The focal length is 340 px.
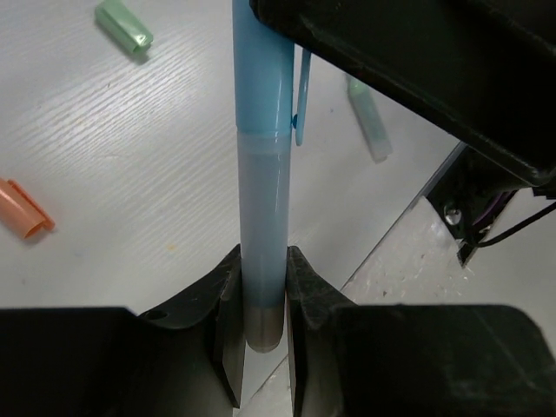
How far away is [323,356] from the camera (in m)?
0.039

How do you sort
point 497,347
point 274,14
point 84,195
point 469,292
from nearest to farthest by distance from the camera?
point 497,347 → point 274,14 → point 84,195 → point 469,292

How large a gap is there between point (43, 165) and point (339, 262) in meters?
0.262

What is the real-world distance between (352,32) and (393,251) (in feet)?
1.085

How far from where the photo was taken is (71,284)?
23.8 cm

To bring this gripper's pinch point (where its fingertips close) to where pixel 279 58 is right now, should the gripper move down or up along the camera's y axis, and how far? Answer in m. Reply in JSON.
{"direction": "up", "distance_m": 0.053}

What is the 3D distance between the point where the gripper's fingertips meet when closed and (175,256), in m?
0.146

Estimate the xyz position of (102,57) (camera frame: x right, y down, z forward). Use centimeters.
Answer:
(-13.8, -12.1, 26.2)

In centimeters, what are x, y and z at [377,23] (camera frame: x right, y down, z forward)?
(2.0, -3.9, 6.9)

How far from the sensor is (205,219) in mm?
285

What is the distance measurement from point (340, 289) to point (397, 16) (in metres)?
0.294

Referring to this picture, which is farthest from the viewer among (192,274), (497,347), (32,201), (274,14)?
(192,274)

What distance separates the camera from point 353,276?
13.60 inches

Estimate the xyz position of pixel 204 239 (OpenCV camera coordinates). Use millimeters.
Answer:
(-63, 22, 283)

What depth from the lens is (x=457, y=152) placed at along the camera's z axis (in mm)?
434

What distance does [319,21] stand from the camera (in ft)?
0.226

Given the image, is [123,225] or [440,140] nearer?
[123,225]

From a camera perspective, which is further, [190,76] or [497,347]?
[190,76]

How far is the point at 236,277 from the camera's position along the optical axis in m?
0.105

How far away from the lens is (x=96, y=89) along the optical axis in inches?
10.16

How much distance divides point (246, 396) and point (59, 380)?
28.9cm

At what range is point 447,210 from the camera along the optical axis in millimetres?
412

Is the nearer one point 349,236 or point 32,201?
point 32,201

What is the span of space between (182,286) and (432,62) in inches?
9.65

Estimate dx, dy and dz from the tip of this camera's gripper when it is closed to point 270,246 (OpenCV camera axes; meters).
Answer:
(0.003, -0.007, -0.050)

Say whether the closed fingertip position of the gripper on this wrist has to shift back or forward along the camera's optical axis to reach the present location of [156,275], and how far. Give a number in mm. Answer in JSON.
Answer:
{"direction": "forward", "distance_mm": 114}

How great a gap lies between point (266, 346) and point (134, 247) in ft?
0.578
